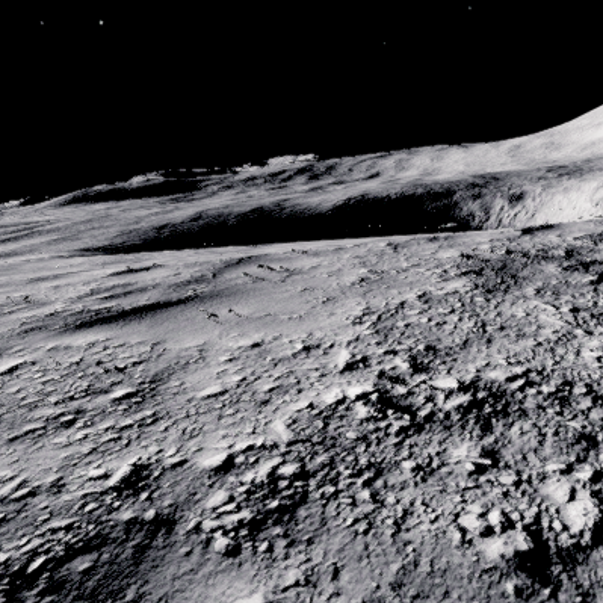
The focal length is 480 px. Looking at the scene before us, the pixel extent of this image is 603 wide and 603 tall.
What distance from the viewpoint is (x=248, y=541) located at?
1.06 meters

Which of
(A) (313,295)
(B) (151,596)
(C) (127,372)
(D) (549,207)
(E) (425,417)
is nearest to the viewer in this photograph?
(B) (151,596)

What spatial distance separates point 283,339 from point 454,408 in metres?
0.97

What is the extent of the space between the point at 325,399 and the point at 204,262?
3603 millimetres

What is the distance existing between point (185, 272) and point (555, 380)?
347cm

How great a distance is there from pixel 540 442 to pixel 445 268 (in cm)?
229

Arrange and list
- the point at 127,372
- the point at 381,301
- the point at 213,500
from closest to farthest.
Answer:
the point at 213,500 → the point at 127,372 → the point at 381,301

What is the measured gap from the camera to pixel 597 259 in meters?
3.27

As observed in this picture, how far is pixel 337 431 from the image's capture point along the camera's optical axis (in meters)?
1.46

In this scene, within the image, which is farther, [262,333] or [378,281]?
[378,281]

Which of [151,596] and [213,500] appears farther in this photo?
[213,500]

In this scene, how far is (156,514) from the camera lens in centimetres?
117

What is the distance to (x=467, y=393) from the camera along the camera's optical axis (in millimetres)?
1607

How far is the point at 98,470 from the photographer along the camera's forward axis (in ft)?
4.49

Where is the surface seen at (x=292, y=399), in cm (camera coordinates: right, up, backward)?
(-4, -32, -168)

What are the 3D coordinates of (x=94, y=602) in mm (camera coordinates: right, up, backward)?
(-384, -545, -948)

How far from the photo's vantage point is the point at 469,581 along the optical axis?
929mm

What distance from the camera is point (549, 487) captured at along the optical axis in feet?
3.76

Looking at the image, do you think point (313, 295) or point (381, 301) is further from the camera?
point (313, 295)

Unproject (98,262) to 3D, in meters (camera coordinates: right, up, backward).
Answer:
(-3.30, 0.66, -7.66)

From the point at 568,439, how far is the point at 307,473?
2.19 ft

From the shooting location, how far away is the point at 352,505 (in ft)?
3.75

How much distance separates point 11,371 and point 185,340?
81cm
